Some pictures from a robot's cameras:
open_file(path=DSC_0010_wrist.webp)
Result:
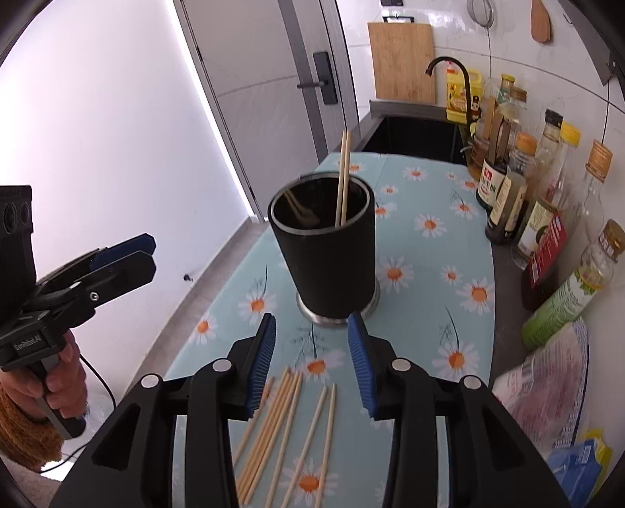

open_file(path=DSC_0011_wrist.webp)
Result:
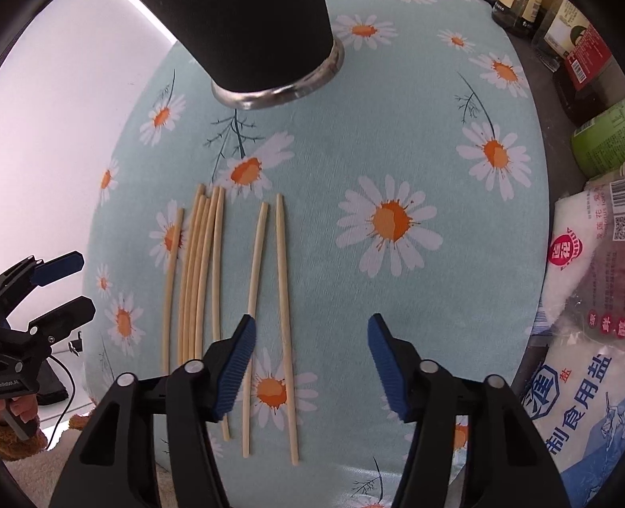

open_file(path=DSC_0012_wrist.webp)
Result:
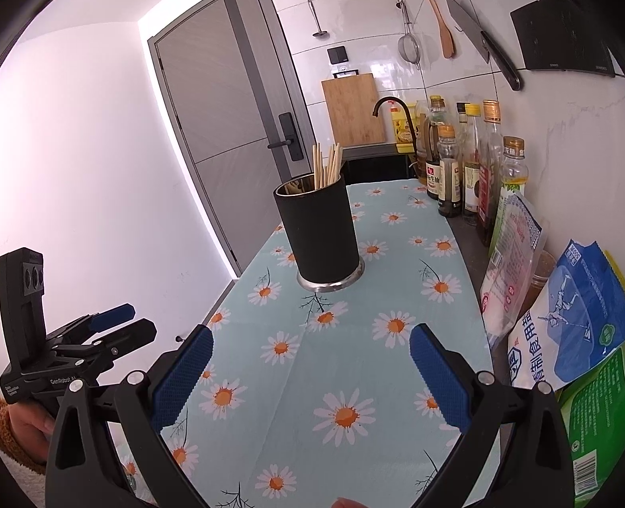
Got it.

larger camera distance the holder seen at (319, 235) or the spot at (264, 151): spot at (264, 151)
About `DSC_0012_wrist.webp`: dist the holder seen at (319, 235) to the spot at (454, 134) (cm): 34.9
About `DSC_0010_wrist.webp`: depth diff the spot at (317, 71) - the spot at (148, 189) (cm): -22.8
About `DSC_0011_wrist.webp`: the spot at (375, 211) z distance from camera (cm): 13.8
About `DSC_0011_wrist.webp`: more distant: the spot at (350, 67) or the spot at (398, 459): spot at (350, 67)
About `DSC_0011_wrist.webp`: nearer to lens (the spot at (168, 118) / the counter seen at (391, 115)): counter seen at (391, 115)
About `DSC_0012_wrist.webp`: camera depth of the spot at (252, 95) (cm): 112.2
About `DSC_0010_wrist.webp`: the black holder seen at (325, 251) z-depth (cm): 21.7
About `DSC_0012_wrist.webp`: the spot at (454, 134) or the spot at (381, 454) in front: spot at (381, 454)
